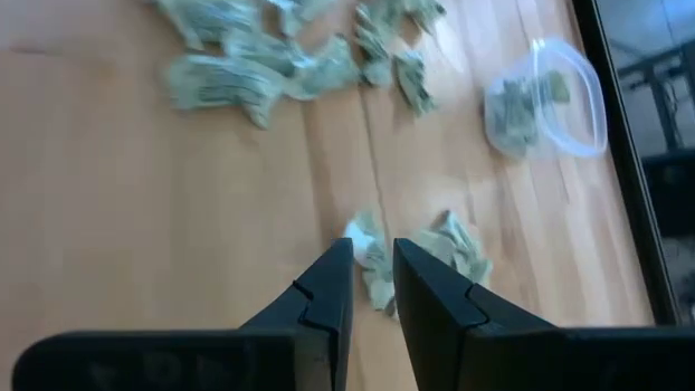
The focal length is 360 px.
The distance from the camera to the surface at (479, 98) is 30.1 centimeters.
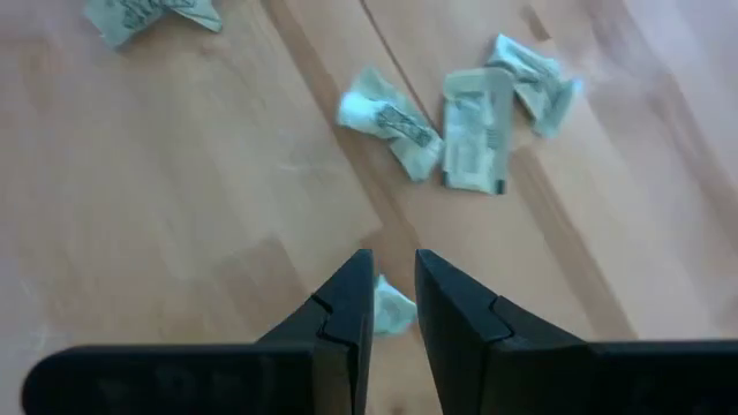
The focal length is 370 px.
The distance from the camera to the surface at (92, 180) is 15.3 centimeters.
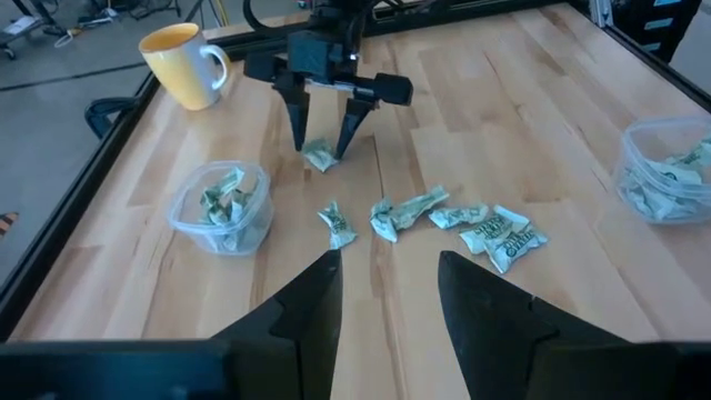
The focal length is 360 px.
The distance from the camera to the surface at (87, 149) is 216.8 centimeters.
